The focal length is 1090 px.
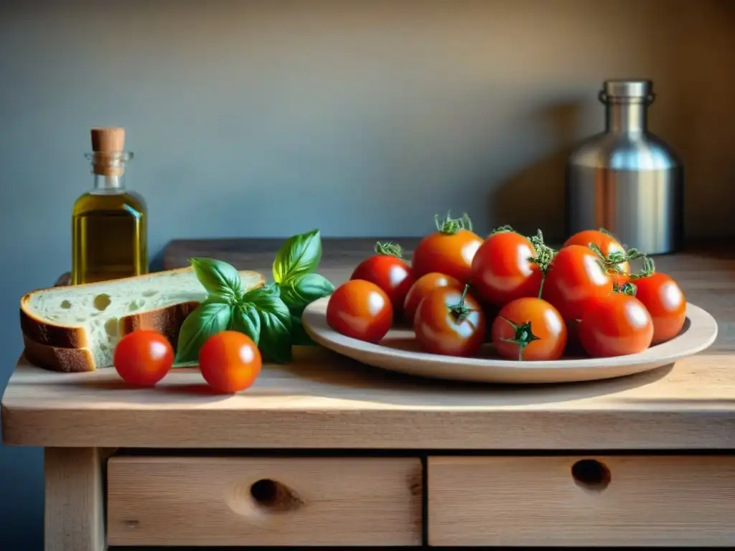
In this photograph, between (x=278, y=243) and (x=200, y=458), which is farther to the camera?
(x=278, y=243)

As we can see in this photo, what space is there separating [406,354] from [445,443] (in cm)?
10

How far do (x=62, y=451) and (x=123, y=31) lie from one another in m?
1.06

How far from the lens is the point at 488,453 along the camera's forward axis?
1080mm

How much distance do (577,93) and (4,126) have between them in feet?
3.31

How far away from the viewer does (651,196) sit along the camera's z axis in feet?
5.67

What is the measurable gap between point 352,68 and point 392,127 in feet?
0.41

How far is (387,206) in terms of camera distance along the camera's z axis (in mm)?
1954

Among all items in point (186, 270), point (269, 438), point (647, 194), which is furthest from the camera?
point (647, 194)

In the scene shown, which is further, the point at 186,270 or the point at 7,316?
the point at 7,316

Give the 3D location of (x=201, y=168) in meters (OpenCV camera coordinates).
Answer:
(-0.29, -0.19, 1.93)

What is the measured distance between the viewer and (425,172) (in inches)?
76.6

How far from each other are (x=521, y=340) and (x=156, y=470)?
0.37 metres

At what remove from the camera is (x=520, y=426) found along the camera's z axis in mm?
996

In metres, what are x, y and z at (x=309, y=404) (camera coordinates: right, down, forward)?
(-0.05, 0.12, 1.01)

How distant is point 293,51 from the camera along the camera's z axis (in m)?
1.89

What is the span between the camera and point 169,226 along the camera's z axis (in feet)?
6.40

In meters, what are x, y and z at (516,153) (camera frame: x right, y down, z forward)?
(0.27, -0.22, 1.94)

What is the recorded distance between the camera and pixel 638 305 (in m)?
1.06

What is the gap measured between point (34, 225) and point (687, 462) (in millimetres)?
1312

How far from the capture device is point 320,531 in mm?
1043

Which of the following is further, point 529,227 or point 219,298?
point 529,227

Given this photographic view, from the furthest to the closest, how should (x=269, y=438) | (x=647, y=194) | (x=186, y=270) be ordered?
(x=647, y=194) → (x=186, y=270) → (x=269, y=438)
